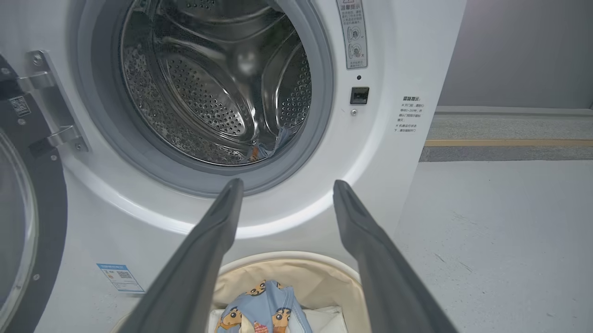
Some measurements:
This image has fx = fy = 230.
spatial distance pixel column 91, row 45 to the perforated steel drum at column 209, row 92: 0.382 meters.
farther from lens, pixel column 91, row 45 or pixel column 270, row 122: Pixel column 270, row 122.
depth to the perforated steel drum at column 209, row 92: 0.635 meters.
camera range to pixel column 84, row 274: 0.470 meters.
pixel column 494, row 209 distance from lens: 0.811 meters.
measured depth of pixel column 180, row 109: 0.635 meters.
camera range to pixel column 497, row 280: 0.577 meters.
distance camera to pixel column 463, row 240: 0.693 meters.
